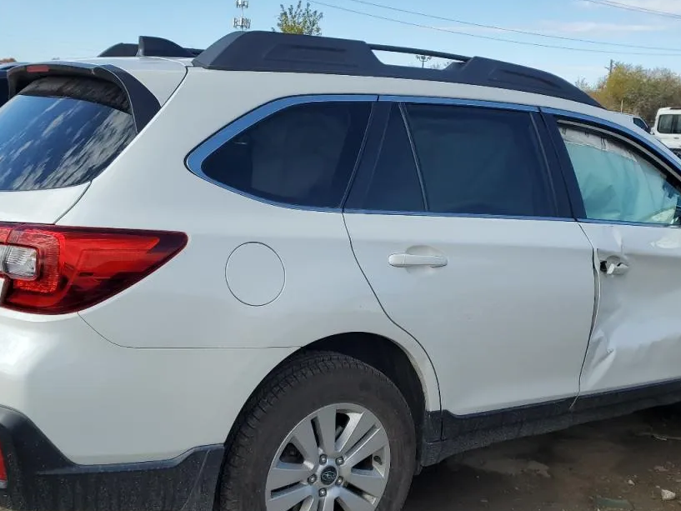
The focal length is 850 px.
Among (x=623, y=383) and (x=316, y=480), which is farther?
(x=623, y=383)

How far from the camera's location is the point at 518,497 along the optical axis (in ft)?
12.3

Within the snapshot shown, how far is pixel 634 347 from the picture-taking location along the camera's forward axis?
3749 millimetres

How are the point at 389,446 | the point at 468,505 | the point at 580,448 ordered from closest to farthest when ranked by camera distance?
the point at 389,446
the point at 468,505
the point at 580,448

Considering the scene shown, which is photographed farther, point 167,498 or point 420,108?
point 420,108

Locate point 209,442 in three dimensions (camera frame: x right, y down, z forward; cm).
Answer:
(-40, 57, 257)

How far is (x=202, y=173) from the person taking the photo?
263 cm

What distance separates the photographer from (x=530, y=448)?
4.33 metres

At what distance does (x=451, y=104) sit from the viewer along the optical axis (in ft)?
10.9

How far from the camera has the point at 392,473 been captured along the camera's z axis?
3.02m

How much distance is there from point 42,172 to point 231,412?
0.95 metres

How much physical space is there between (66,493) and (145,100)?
1200 millimetres

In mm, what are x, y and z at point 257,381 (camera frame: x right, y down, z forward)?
(-257, 389, 2614)

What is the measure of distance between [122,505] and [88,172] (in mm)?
1007

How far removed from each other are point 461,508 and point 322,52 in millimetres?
1969

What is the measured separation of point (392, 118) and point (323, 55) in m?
0.33

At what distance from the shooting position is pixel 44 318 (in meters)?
2.37

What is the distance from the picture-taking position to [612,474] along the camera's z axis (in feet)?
13.3

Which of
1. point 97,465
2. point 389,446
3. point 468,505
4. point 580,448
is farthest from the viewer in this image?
point 580,448

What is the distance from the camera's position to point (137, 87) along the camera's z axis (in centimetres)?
268

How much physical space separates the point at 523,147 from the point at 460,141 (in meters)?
0.34

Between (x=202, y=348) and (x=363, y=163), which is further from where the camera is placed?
(x=363, y=163)

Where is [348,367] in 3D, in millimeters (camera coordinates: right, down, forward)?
(25, 374, 2831)
